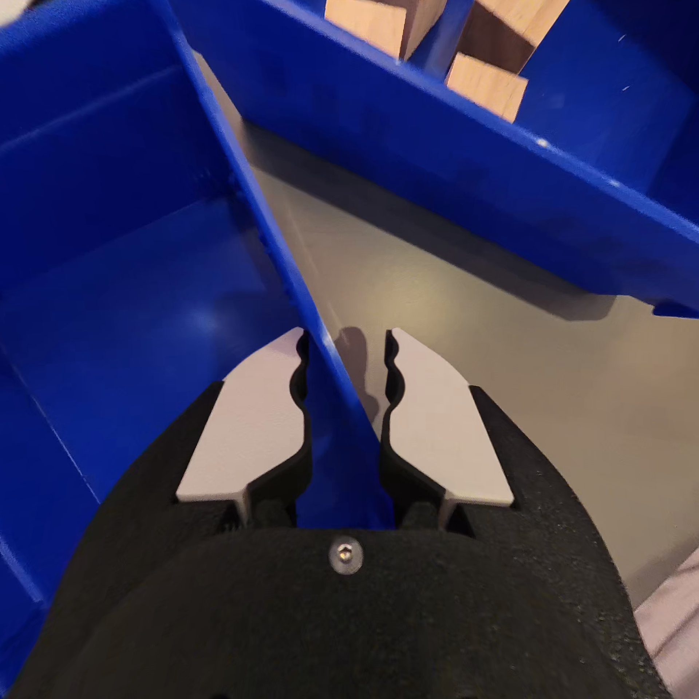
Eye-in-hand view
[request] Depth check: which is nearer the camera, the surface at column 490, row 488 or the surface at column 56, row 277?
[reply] The surface at column 490, row 488 is closer to the camera.
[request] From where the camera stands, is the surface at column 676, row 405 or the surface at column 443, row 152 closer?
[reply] Closer: the surface at column 443, row 152
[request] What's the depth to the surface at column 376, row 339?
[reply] Roughly 8.0 inches.
